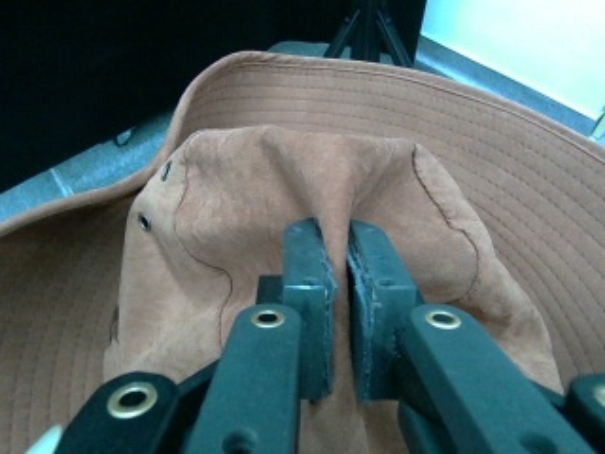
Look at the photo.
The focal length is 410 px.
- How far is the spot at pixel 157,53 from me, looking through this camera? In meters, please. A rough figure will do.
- 1.20 m
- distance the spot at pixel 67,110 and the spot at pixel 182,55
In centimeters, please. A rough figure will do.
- 37 cm
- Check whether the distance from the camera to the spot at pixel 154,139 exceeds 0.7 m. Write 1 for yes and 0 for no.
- 1
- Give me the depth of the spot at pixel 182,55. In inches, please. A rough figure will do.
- 49 in
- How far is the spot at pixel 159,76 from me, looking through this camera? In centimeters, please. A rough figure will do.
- 125 cm
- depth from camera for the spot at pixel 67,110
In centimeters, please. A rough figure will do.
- 113 cm
